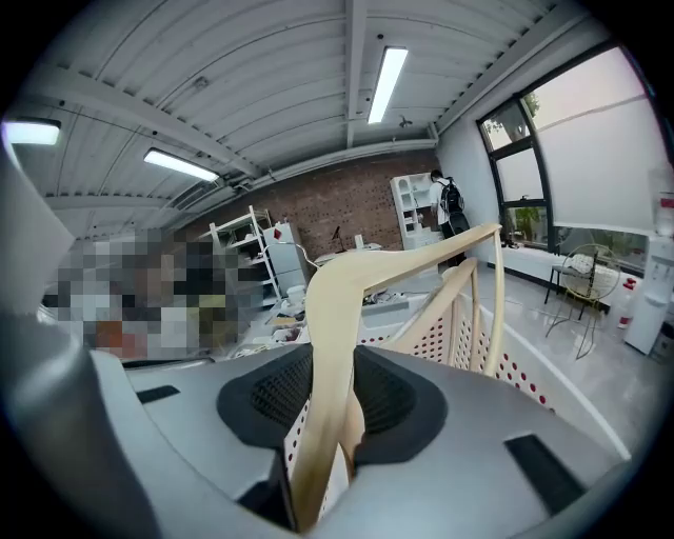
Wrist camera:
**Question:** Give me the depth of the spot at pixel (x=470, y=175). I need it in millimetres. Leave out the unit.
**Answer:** 2169

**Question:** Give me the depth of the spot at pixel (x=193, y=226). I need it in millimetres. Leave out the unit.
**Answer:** 3504

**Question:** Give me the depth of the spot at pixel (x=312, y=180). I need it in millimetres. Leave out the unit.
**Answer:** 3132

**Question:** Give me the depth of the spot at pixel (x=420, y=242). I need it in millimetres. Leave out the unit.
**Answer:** 2646

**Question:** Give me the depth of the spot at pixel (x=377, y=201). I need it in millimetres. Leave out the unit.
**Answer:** 3133

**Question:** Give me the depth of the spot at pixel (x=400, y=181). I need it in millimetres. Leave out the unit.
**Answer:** 2796

